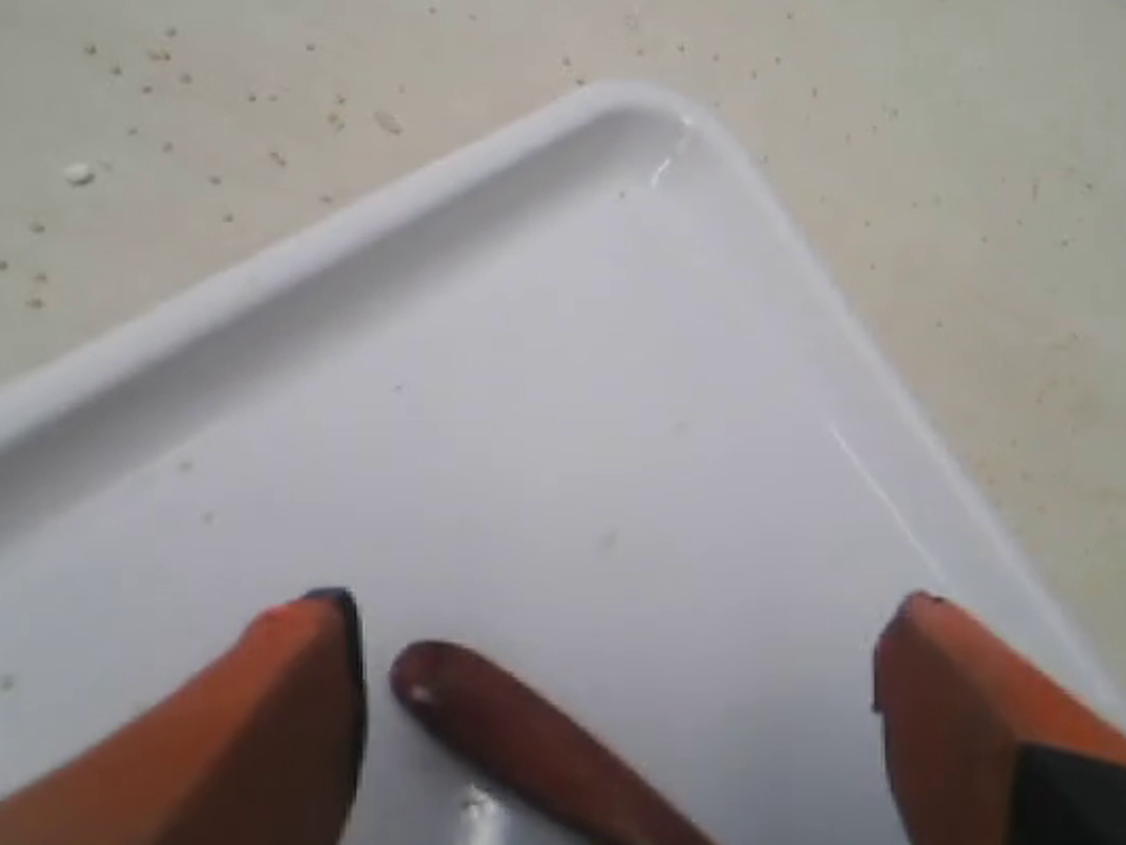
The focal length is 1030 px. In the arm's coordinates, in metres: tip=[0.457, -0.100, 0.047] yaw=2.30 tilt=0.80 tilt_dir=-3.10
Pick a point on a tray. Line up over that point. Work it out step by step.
Tray: pixel (556, 399)
Spot straight below the gripper: (462, 657)
Gap right in the image ≈ 0.022 m
Gap up in the image ≈ 0.044 m
Image right, in the arm's axes = (cos(yaw), sin(yaw)) = (cos(2.30), sin(2.30)) = (-0.666, 0.746)
Image up, in the arm's axes = (-sin(yaw), cos(yaw)) = (-0.746, -0.666)
Move = gap right * image right + gap up * image up = 0.022 * (-0.666, 0.746) + 0.044 * (-0.746, -0.666) = (-0.047, -0.013) m
Target = tip + move = (0.457, -0.100) + (-0.047, -0.013) = (0.410, -0.113) m
Distance to move = sqrt((-0.047)^2 + (-0.013)^2) = 0.049 m
Lined up before the move (within 0.02 m)? 0.049 >= 0.02, so no
